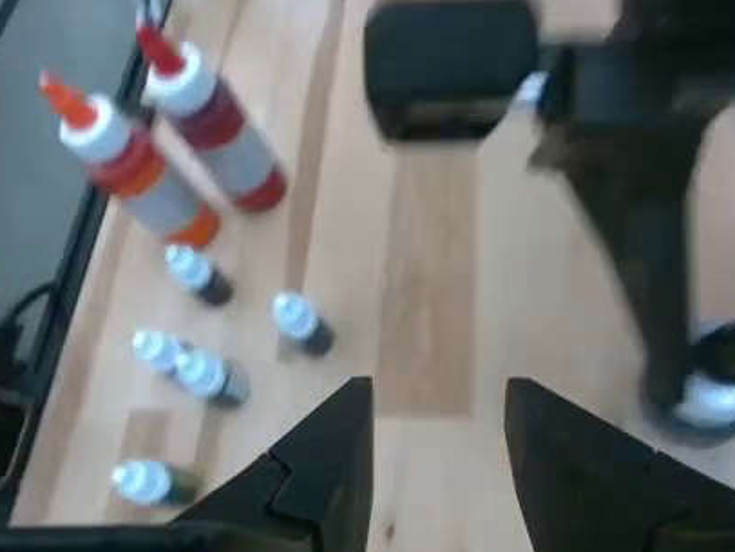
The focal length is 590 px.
> Current distance from fingertips to the small bottle located at (194, 270)? Tell me briefly.
About 8.3 inches from the small bottle located at (194, 270).
> remaining TCP advance to the white cap located at (295, 315)? Tell me briefly.
Looks like 5.7 inches.
> Lateral shift needed to align the end effector with the white cap located at (295, 315)? Answer in a sentence.
It's 1.9 inches to the left.
